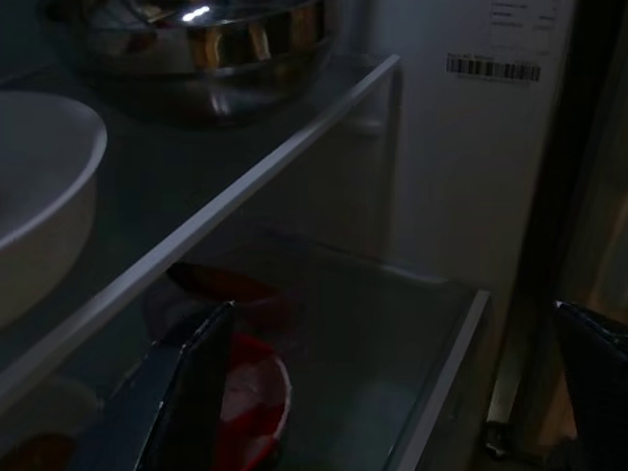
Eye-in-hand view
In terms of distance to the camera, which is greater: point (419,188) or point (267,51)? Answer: point (419,188)
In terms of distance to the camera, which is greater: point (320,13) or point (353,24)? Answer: point (353,24)
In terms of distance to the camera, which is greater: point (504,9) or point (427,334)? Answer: point (427,334)
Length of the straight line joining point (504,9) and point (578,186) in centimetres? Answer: around 15.6 centimeters
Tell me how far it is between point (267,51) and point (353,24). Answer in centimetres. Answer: around 15.8 centimeters
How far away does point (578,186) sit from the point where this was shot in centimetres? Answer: around 42.4 centimeters
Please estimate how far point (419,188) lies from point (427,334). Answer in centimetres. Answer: around 14.4 centimeters
